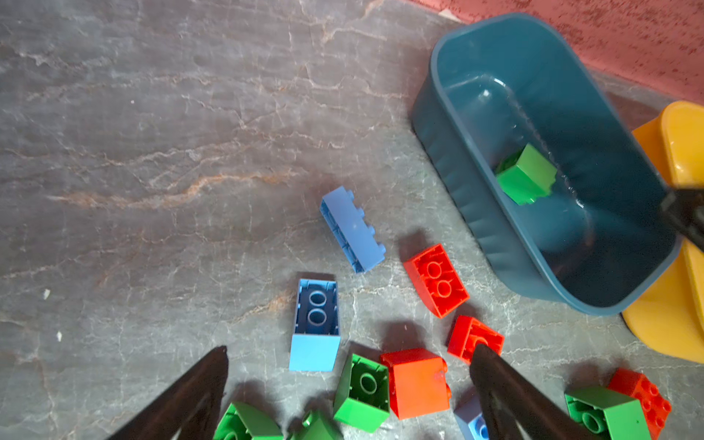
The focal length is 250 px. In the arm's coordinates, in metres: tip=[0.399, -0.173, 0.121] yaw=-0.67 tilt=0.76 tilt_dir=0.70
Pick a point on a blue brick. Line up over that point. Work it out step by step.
Blue brick: pixel (343, 216)
Where the gripper would land: (325, 333)
Offset right in the picture ~ 0.013 m
Offset up in the picture ~ 0.078 m
Picture right, in the arm's axes = (cos(yaw), sin(yaw)) = (cos(-0.67), sin(-0.67)) = (0.784, -0.621)
Picture up, in the arm's axes = (-sin(yaw), cos(yaw)) = (0.621, 0.784)
Move = offset right * picture right + offset up * picture up = 0.013 * (0.784, -0.621) + 0.078 * (0.621, 0.784) = (0.059, 0.053) m
New position = tip + move = (0.399, -0.173) + (0.059, 0.053) = (0.458, -0.120) m
Length of the move = sqrt(0.059**2 + 0.053**2) = 0.079 m
Lined up to begin with (within 0.02 m)? 0.079 >= 0.02, so no
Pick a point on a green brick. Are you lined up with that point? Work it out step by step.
Green brick: pixel (609, 413)
Where the gripper would land: (325, 333)
Offset right in the picture ~ 0.231 m
Offset up in the picture ~ -0.063 m
Picture right, in the arm's axes = (cos(yaw), sin(yaw)) = (cos(-0.67), sin(-0.67)) = (0.784, -0.621)
Picture up, in the arm's axes = (-sin(yaw), cos(yaw)) = (0.621, 0.784)
Move = offset right * picture right + offset up * picture up = 0.231 * (0.784, -0.621) + (-0.063) * (0.621, 0.784) = (0.142, -0.193) m
New position = tip + move = (0.399, -0.173) + (0.142, -0.193) = (0.541, -0.366) m
Length of the move = sqrt(0.142**2 + (-0.193)**2) = 0.240 m
Lined up (within 0.02 m)? 0.240 >= 0.02, so no
